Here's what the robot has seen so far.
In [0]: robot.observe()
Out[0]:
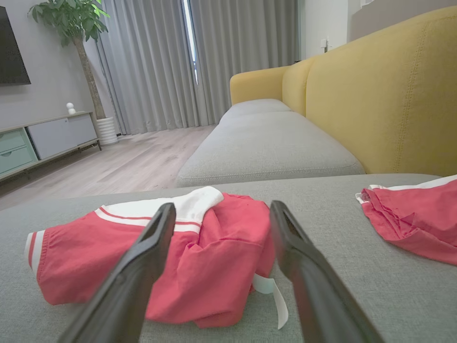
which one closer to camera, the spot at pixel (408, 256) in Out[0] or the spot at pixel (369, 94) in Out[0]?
The spot at pixel (408, 256) in Out[0].
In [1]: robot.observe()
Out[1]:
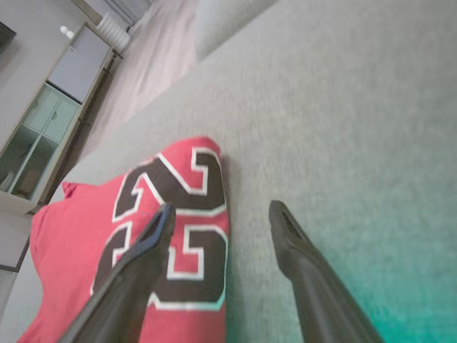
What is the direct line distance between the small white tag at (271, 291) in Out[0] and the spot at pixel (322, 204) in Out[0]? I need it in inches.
About 7.3 inches.
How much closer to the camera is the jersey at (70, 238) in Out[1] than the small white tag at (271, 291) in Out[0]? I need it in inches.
2.1 inches.
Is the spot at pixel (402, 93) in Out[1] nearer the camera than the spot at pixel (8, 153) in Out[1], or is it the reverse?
The spot at pixel (402, 93) in Out[1].
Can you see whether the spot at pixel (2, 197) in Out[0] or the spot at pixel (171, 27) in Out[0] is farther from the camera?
The spot at pixel (171, 27) in Out[0].
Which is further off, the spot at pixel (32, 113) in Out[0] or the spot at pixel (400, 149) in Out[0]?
The spot at pixel (32, 113) in Out[0].
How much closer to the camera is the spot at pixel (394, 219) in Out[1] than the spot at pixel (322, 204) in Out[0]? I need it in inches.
10.7 inches.
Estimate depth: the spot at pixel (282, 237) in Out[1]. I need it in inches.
About 3.3 inches.
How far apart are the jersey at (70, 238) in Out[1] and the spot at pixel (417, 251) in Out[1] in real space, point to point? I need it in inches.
About 7.9 inches.
